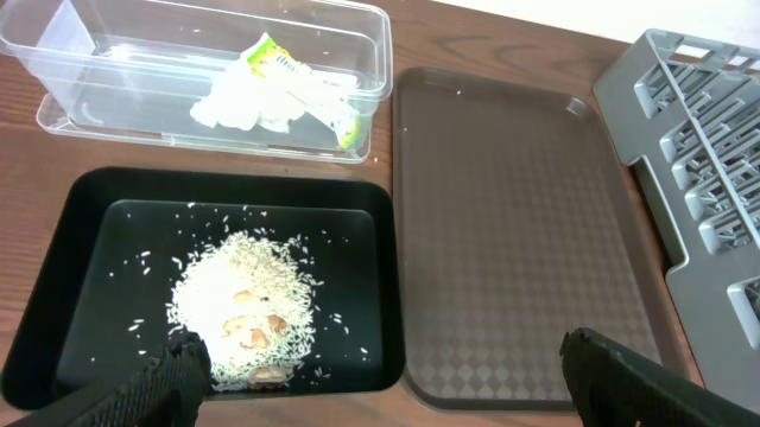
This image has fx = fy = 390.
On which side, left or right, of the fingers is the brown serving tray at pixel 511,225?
right

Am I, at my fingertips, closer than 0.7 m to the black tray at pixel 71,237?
yes

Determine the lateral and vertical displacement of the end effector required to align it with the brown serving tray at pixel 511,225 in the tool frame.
right 143 mm, then down 130 mm

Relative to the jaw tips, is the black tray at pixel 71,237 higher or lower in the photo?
higher

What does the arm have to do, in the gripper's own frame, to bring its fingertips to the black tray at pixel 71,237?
left 250 mm, then down 80 mm, then forward 196 mm

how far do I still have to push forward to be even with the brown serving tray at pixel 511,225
roughly 312 mm

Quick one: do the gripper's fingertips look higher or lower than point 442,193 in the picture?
lower

